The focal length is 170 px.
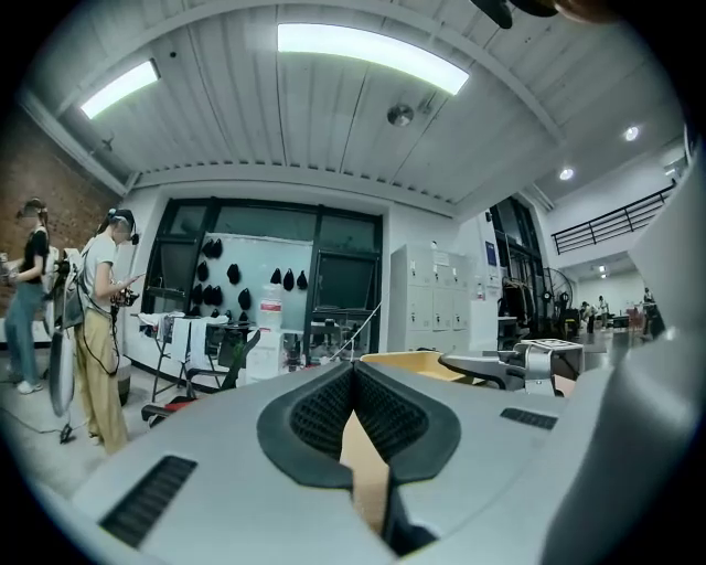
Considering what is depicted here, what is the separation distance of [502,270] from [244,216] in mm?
6514

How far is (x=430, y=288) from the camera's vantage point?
2.05 m

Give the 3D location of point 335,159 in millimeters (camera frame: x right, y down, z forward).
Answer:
(-295, -1884, 2249)

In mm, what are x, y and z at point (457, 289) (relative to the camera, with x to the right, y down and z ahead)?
(1445, 123, 2151)

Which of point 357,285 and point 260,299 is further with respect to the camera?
point 357,285

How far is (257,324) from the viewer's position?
1.70 meters

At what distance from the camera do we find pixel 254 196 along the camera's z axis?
8.529 feet

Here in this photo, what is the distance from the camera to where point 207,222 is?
238.4 cm

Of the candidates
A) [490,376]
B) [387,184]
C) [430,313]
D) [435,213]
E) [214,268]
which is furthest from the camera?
[435,213]

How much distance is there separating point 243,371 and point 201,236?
235.7 centimetres

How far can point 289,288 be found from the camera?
2.50m

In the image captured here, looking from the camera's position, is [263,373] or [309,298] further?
[309,298]

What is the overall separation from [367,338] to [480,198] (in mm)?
3340

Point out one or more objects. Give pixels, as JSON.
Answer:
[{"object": "container", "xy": [413, 362]}]

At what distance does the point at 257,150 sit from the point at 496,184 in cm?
391.3

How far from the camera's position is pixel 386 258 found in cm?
272.9

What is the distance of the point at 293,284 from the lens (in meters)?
2.53

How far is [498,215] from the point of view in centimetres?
429.9
